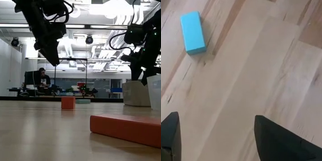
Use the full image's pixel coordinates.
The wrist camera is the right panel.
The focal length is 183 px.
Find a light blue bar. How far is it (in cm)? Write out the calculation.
Pixel: (192, 31)
Edges: (188, 12), (196, 53)
Apparent size = √((196 - 188)² + (53 - 12)²) = 42 px
Physical size ≈ 6.4 cm
Depth = focal length · physical size / apparent size = 183 · 6.4 / 42 = 27.9 cm
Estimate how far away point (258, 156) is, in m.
0.226
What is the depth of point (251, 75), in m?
0.250
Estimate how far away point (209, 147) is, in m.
0.239
